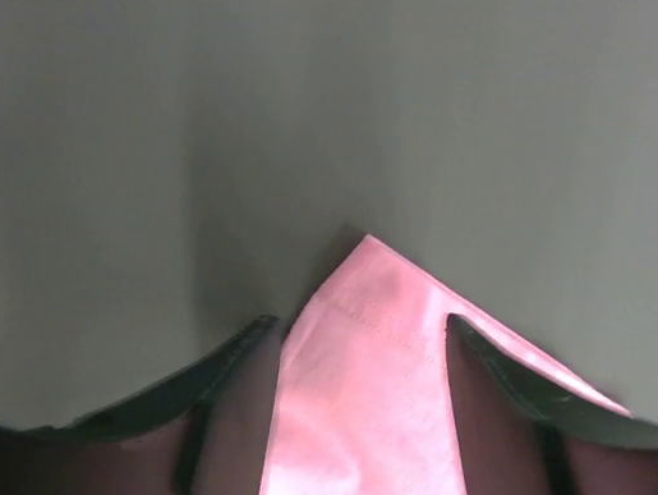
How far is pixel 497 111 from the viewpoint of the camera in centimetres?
16.1

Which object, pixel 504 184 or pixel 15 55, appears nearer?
pixel 15 55

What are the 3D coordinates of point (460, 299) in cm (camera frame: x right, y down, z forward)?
(4.6, 1.8, 17.0)

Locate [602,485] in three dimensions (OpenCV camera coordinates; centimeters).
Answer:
(2.8, 2.4, 4.9)

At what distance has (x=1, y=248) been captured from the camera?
122mm

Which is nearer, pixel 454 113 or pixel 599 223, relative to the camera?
pixel 454 113

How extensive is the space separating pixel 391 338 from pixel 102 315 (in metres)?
0.086

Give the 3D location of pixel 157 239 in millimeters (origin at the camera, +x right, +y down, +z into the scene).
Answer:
(-45, -2, 134)

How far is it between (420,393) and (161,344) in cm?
8.8

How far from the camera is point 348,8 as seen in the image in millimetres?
138

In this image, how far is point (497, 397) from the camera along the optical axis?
0.085 meters

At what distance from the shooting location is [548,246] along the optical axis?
18.0 centimetres

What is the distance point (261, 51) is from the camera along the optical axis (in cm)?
13.3

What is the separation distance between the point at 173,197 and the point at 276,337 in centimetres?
4.6

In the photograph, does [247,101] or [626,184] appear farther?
[626,184]

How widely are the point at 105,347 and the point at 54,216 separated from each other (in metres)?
0.036

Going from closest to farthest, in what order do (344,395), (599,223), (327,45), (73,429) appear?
(73,429) < (327,45) < (344,395) < (599,223)

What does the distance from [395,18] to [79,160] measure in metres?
0.093

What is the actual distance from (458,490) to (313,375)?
3.32 inches

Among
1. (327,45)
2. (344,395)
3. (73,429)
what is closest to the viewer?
(73,429)

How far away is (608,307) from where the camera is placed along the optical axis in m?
0.199

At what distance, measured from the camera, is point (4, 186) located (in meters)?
0.120

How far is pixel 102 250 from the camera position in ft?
0.426
